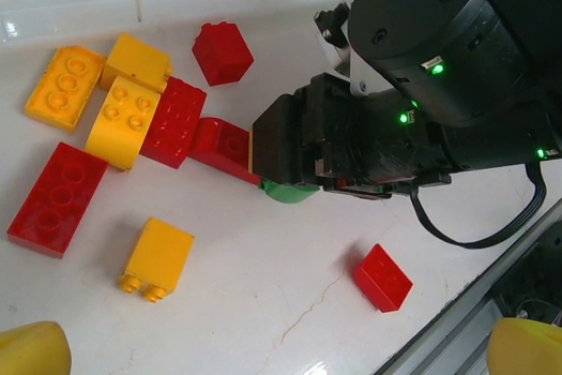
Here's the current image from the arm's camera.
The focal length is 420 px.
If the image is cropped to the columns between its right edge and the red lego at (45, 224)'s center, is the small green rounded plastic brick at (287, 194)'s center inside the crop?
Answer: yes
If the small green rounded plastic brick at (287, 194) and the yellow brick at (57, 103) traded places, would the small green rounded plastic brick at (287, 194) then be on the left or right of the yellow brick at (57, 103) in the photo?
Answer: left
Cropping in from just one edge, from which edge, bottom or top, would the yellow brick at (57, 103) survive longer than the red lego at (45, 224)?
Answer: bottom
Picture a shutter sliding up over the image from the bottom. Which gets covered first: the red lego at (45, 224) or the yellow brick at (57, 103)?
Answer: the red lego
If this photo were cut into a left photo and a right photo, which one, left or right, would the yellow brick at (57, 103) mostly fit into?
Answer: left
